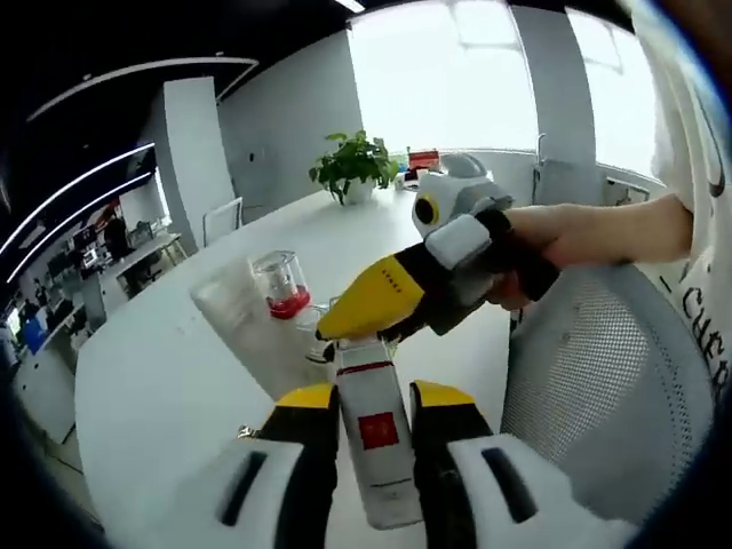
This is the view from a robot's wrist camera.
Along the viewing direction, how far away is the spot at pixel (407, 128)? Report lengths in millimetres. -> 2093 millimetres
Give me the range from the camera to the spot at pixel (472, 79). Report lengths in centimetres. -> 156.0 centimetres
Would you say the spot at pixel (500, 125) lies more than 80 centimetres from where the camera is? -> yes
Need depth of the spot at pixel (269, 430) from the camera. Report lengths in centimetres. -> 6.5 centimetres
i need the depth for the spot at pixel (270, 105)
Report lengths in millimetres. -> 2370 millimetres
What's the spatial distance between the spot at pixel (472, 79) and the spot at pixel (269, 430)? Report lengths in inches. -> 102.4 inches
